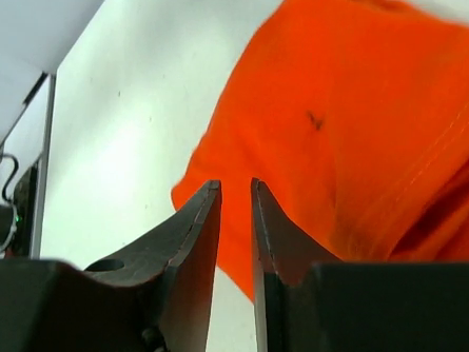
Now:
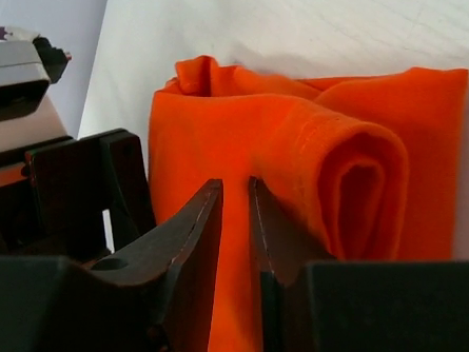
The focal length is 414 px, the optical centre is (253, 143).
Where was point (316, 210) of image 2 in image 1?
out of view
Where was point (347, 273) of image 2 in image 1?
on the gripper
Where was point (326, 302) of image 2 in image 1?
on the gripper
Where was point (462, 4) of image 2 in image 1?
out of view
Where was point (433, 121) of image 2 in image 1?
out of view
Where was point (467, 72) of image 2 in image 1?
out of view
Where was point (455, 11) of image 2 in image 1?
out of view
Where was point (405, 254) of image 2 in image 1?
out of view
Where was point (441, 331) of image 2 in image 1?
on the gripper
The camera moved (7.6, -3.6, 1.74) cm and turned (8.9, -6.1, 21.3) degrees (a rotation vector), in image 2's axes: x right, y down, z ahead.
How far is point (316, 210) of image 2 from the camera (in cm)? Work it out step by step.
In image 1: out of view, so can't triangulate
Estimated depth: about 11.3 cm
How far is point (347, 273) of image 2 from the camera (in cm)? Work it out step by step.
In image 1: it moves with the camera, so can't triangulate
Estimated depth: about 3.2 cm
